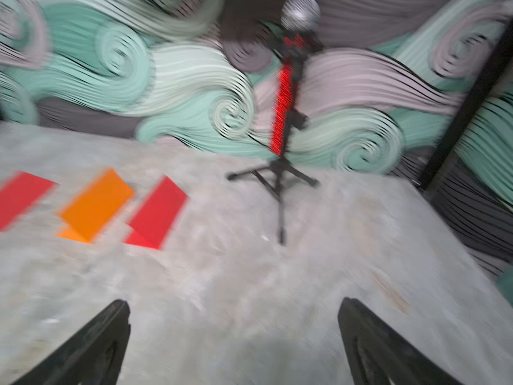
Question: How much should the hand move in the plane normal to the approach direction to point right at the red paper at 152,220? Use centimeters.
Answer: left 13.2 / down 11.2

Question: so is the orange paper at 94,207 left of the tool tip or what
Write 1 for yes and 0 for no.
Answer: 1

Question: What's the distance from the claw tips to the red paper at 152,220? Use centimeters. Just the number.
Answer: 28.9

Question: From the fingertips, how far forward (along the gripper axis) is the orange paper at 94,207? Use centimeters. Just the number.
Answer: 23.9

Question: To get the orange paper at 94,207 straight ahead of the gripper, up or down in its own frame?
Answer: down

